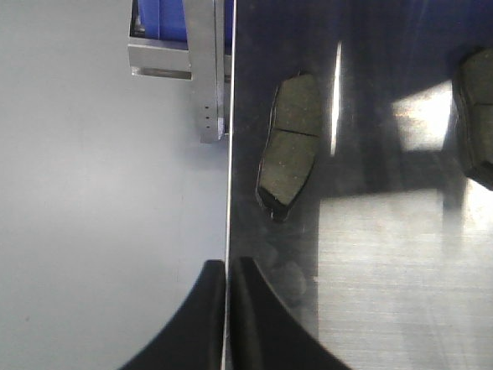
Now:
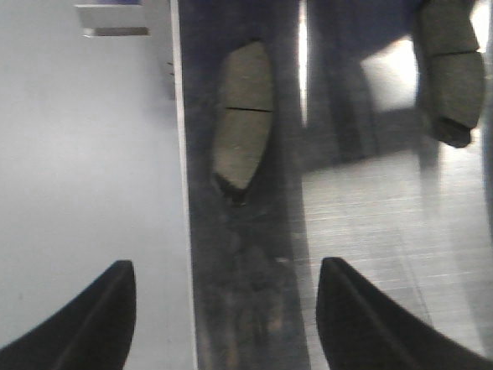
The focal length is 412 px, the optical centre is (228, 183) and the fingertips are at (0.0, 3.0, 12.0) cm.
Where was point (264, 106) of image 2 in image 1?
[311, 131]
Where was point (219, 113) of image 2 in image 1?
[268, 134]
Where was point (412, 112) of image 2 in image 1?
[440, 155]
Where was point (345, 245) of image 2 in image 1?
[367, 272]
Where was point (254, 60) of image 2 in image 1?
[305, 90]
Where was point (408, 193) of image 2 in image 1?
[430, 230]
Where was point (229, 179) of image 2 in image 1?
[274, 193]
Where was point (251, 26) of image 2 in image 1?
[303, 61]
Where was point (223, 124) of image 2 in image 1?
[272, 143]
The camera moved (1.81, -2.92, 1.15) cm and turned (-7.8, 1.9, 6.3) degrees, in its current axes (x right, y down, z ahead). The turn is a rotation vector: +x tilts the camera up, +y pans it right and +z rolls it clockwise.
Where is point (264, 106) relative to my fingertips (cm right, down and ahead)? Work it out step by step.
Match in image 1: (311, 131)
Lens distortion: small
Corrected for the turn = (311, 131) rotated by (7.8, -1.9, -6.3) degrees = (290, 65)
Shift in y = 65 - 106 = -41 px
Pixels from centre = 65 - 183 = -118 px
Depth = (focal length * move down - pixels from centre * move ahead) / shift = (412 * (-2.92) - (-118) * 1.15) / (-41) = (-1203.04 - (-135.7)) / (-41) = -1067.34 / (-41) = 26.0 cm
Right of the camera = (x - centre x) * depth / focal length = (264 - 228) * 26.0 / 412 = 2.3 cm
Down from the camera = (y - centre y) * depth / focal length = (106 - 183) * 26.0 / 412 = -4.9 cm
Offset = (right, down, depth) - fingertips = (2.3, -4.9, 26.0) - (0.0, 3.0, 12.0) = (2.3, -7.9, 14.0) cm
Would the fingertips close on that exact spot? no
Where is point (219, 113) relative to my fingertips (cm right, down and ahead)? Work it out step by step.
Match in image 1: (268, 134)
Lens distortion: small
Corrected for the turn = (268, 134) rotated by (7.8, -1.9, -6.3) degrees = (246, 73)
Shift in y = 73 - 113 = -40 px
Pixels from centre = 73 - 183 = -110 px
Depth = (focal length * move down - pixels from centre * move ahead) / shift = (412 * (-2.92) - (-110) * 1.15) / (-40) = (-1203.04 - (-126.5)) / (-40) = -1076.54 / (-40) = 26.9 cm
Right of the camera = (x - centre x) * depth / focal length = (219 - 228) * 26.9 / 412 = -0.6 cm
Down from the camera = (y - centre y) * depth / focal length = (113 - 183) * 26.9 / 412 = -4.6 cm
Offset = (right, down, depth) - fingertips = (-0.6, -4.6, 26.9) - (0.0, 3.0, 12.0) = (-0.6, -7.6, 14.9) cm
Would the fingertips close on that exact spot? no
